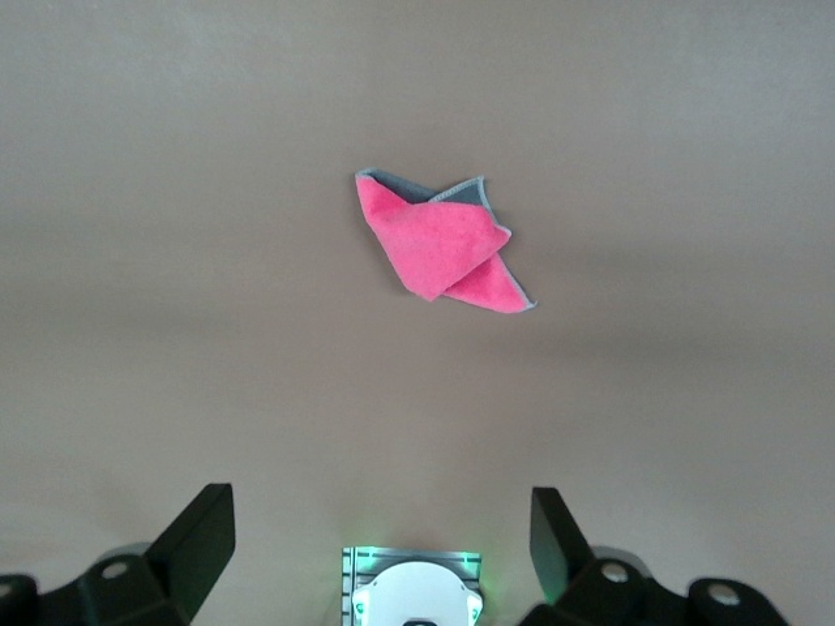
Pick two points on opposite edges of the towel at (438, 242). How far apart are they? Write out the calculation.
Physical span ≈ 11.3 cm
Opposite edges: (393, 264), (493, 216)
Span in pixels = √((493 - 393)² + (264 - 216)²) = 111 px
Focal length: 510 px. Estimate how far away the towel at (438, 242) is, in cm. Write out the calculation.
Depth = focal length · physical span / span in pixels = 510 · 11.3 / 111 = 51.9 cm
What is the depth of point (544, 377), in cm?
60.5
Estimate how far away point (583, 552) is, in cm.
11.4
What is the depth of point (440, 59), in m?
0.485
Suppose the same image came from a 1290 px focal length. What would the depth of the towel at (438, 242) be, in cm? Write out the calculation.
Depth = focal length · physical span / span in pixels = 1290 · 11.3 / 111 = 131.3 cm
